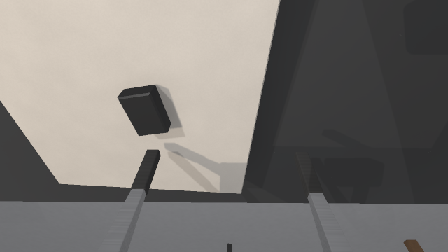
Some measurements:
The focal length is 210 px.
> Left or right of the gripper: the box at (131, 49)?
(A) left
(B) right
(A) left
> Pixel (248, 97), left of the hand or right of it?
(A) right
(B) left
(A) right
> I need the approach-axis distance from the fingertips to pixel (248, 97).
0.013m.
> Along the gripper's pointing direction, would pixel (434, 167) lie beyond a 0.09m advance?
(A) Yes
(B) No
(B) No
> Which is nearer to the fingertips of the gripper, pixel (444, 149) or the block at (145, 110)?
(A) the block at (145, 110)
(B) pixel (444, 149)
(A) the block at (145, 110)
